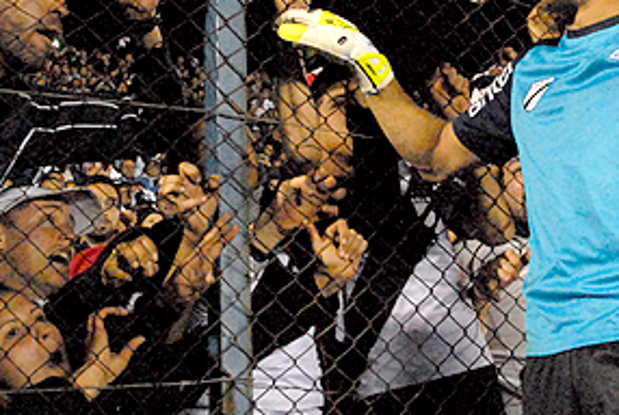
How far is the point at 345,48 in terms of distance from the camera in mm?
2284

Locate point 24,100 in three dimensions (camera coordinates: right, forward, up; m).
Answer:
(-0.73, 2.50, 0.27)

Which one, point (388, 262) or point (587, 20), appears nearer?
point (587, 20)

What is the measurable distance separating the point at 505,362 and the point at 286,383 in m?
0.62

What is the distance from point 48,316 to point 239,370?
59cm

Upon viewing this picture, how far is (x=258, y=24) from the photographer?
2.89 meters

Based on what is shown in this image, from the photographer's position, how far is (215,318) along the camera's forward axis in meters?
2.21

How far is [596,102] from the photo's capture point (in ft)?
6.02

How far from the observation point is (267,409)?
8.38 feet

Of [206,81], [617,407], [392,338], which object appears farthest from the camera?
[392,338]

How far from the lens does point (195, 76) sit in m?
2.78

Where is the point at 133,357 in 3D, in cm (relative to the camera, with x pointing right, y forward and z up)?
(-43, 238, -36)

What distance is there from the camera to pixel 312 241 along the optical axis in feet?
8.12

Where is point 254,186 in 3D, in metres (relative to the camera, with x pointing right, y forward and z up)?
(-0.12, 2.22, 0.05)

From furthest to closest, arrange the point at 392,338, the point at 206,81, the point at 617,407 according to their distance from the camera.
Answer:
1. the point at 392,338
2. the point at 206,81
3. the point at 617,407

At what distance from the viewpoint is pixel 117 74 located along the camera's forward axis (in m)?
2.80

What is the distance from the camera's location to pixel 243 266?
2140 mm

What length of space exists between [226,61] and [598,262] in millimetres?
948

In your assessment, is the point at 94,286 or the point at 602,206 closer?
the point at 602,206

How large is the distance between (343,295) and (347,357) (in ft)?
0.57

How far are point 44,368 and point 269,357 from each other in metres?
0.59

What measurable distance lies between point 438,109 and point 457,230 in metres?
0.36

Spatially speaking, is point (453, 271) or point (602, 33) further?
point (453, 271)
